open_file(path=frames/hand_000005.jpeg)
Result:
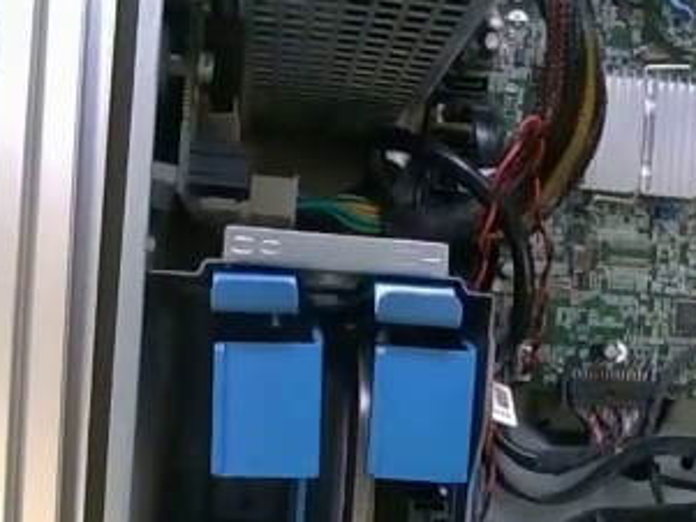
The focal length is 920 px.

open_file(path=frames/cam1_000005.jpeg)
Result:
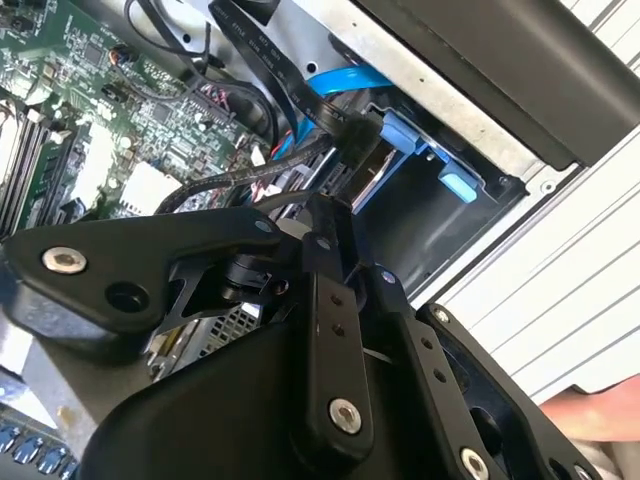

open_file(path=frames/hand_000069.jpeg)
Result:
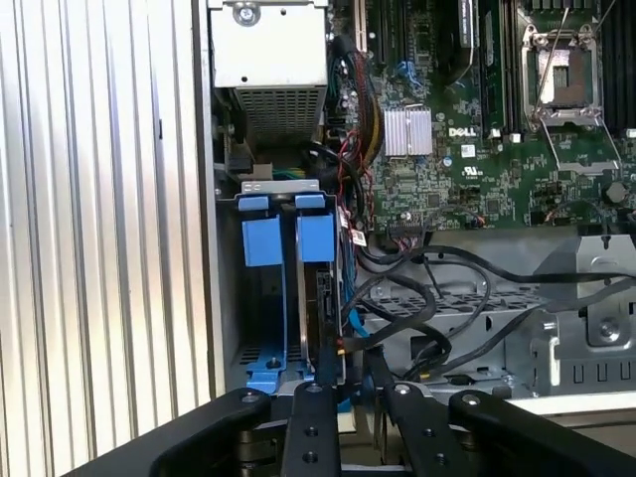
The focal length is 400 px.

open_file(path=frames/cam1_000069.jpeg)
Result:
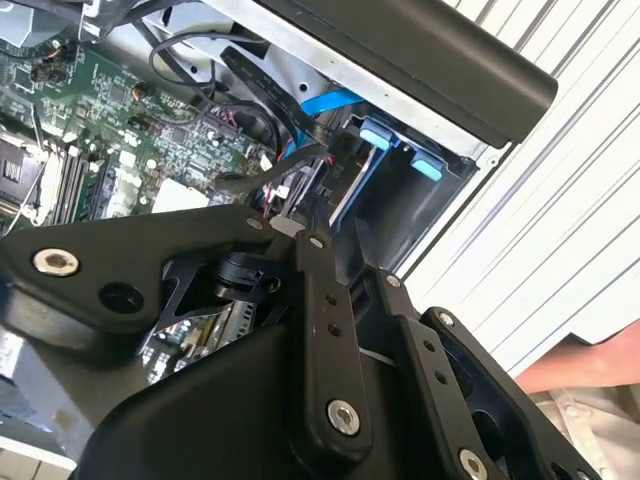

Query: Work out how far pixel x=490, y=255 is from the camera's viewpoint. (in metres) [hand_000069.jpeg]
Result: 0.392
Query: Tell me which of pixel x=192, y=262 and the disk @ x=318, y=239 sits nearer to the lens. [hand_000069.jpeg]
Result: disk @ x=318, y=239
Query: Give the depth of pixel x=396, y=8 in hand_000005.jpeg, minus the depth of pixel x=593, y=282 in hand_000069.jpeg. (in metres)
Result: -0.097
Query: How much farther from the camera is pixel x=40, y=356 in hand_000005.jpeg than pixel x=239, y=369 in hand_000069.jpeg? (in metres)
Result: 0.071
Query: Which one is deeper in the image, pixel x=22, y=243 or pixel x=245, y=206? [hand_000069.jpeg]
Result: pixel x=22, y=243
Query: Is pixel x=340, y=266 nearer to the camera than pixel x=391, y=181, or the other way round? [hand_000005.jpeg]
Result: pixel x=340, y=266
